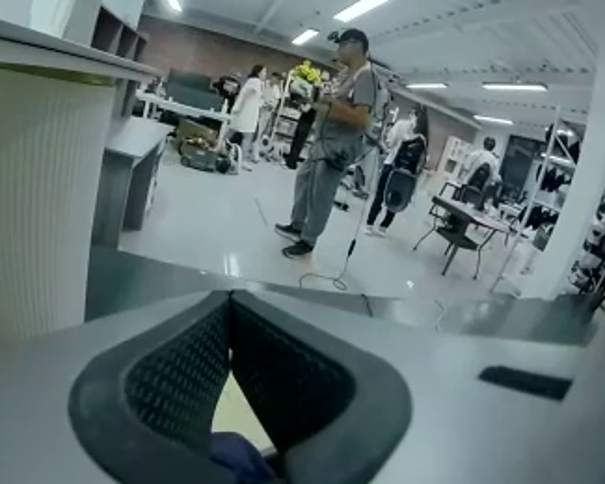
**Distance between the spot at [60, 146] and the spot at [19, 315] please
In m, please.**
Around 0.360 metres, point to point.

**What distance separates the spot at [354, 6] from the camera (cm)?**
Approximately 258.3 centimetres.

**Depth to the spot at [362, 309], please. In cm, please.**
Roughly 144.3 centimetres.

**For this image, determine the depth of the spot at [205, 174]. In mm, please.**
3309 millimetres or so.

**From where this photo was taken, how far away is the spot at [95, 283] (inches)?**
34.0 inches from the camera.

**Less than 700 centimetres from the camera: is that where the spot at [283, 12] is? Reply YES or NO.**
YES

